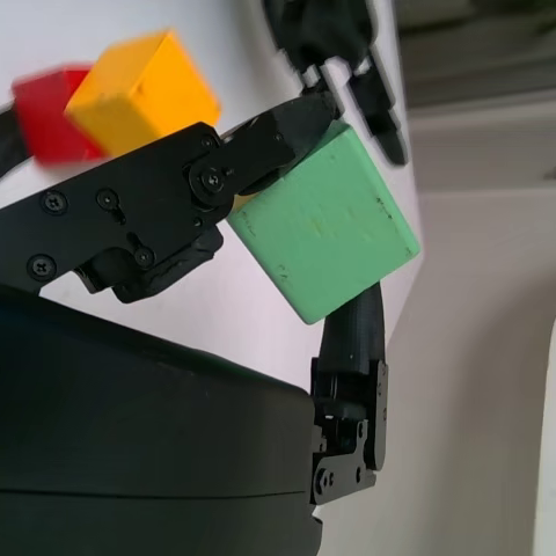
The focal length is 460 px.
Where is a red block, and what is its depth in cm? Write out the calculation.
Location: (55, 141)
Edge pixels: (50, 71), (65, 163)
Size in pixels = √((65 - 50)² + (163 - 71)²) = 93 px
True size ≈ 4.6 cm
Distance = focal length · true size / size in pixels = 460 · 4.6 / 93 = 22.8 cm
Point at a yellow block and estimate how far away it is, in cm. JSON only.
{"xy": [143, 92], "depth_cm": 20.8}
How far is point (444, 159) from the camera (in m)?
1.736
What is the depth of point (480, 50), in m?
1.840
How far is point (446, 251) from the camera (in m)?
1.316
